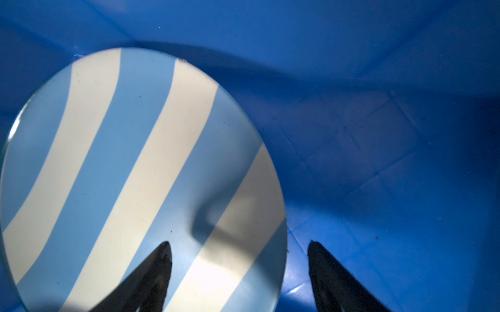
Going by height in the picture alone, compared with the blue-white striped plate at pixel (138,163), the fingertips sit lower.
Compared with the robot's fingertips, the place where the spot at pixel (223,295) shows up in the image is lower.
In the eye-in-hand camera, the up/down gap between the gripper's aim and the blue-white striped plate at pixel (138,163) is 3.1 cm up.
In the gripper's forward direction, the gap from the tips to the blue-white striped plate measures 3.6 cm.
